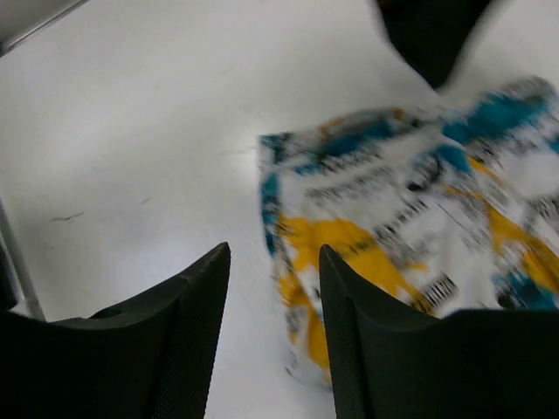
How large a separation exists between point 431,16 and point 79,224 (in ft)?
1.324

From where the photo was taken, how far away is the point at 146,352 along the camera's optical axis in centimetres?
6.4

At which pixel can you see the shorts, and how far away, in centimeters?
[410, 227], 31.6 centimeters

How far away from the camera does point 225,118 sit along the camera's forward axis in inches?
15.60

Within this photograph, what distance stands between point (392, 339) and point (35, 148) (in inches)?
20.03

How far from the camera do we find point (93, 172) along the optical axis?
0.406 metres

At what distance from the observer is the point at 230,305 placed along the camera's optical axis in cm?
35.6

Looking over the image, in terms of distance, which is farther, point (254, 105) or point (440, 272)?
point (254, 105)

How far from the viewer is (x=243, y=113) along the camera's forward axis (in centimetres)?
39.4

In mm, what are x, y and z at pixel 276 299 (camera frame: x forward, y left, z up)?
(350, 11, -95)

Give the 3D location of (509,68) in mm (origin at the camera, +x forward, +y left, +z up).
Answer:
(361, -237, 148)

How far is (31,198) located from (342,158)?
0.376 meters

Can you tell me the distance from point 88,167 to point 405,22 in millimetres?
377

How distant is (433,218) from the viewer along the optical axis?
1.050 feet

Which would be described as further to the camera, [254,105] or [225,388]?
[254,105]

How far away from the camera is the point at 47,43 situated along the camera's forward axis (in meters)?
0.454

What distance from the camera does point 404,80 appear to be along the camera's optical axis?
1.236 ft

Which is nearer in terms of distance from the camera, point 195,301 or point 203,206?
point 195,301
